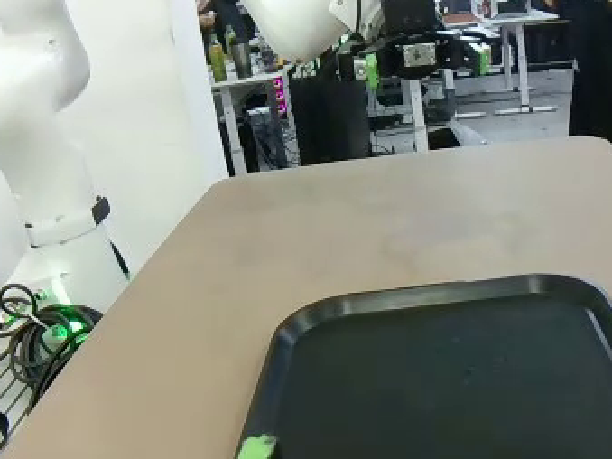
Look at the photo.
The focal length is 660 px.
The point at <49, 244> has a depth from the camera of eighty-three centimetres.
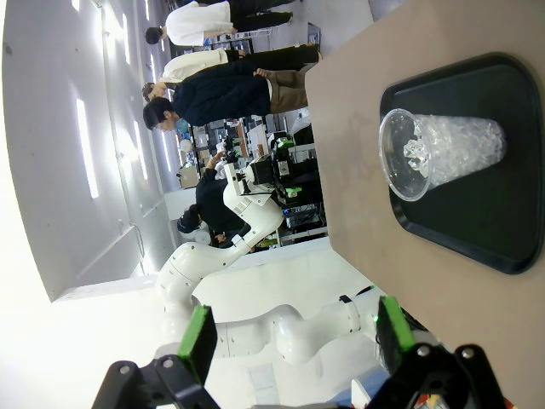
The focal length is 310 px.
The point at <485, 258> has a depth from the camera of thirty-eight centimetres.
